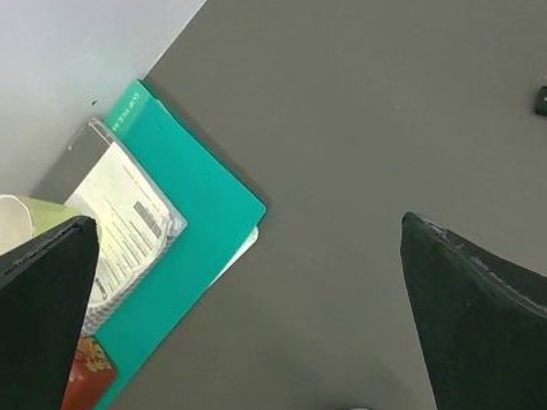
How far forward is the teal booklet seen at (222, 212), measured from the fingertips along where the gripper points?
0.220 metres
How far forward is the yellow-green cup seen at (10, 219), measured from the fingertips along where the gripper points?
0.209 metres
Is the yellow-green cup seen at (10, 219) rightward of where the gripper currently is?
nope
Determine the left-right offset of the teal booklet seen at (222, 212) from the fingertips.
0.023 metres to the left
